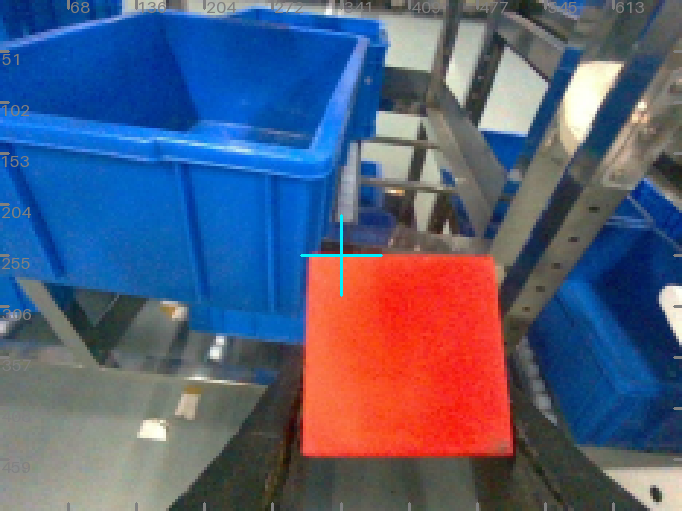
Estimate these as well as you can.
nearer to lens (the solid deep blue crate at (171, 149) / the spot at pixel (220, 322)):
the solid deep blue crate at (171, 149)
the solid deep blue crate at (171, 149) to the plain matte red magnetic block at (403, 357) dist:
0.254 meters
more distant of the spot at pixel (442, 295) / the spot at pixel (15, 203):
the spot at pixel (15, 203)
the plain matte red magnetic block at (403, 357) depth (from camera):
0.073 meters
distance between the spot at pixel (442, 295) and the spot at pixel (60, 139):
0.299 meters
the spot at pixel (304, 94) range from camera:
0.689 meters
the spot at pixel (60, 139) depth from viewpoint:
0.275 meters
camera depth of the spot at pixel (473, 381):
0.072 meters
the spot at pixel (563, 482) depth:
0.062 meters
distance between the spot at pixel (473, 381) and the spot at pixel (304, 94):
0.692 meters
